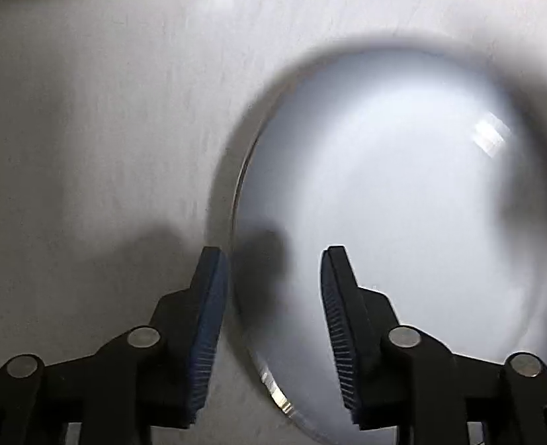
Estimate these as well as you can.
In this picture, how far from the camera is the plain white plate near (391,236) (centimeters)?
15.0
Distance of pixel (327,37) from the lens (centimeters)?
17.5
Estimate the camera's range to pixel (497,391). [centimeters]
6.8
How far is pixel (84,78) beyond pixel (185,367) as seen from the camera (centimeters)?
6.8
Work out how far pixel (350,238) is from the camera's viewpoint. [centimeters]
14.6
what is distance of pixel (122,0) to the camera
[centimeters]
15.0
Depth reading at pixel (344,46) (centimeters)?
17.7
